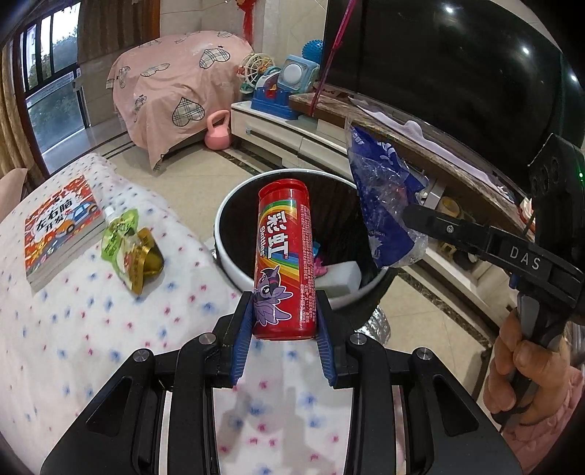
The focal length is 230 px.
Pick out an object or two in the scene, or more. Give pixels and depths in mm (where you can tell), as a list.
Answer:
- bag (380, 205): 149 mm
- covered bed (172, 88): 1012 mm
- dotted tablecloth (73, 329)
- trash bin (234, 267): 202 mm
- pink kettlebell (218, 131): 1304 mm

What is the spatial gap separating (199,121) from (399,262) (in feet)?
4.677

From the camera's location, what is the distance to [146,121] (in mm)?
981

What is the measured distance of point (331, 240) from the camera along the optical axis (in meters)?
0.354

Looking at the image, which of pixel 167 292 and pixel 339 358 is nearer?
pixel 339 358

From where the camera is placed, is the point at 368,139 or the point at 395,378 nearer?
the point at 395,378

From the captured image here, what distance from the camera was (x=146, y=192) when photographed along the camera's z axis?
0.322 metres

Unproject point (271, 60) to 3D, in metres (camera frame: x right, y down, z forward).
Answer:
(-0.067, -1.149, 1.103)

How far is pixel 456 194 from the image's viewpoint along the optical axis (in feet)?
2.084

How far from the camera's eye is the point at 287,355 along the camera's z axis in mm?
179

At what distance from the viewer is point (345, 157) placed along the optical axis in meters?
0.856

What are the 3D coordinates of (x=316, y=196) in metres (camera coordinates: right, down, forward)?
(0.052, -0.065, 0.329)

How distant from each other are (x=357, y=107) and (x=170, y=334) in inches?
42.50

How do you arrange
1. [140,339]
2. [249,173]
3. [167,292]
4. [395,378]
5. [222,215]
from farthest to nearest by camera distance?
[249,173] > [222,215] > [167,292] > [140,339] > [395,378]

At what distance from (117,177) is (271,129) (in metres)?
0.887

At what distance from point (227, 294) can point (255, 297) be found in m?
0.105

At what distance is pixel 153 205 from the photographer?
0.954 ft

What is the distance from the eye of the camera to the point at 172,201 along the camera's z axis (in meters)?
1.042
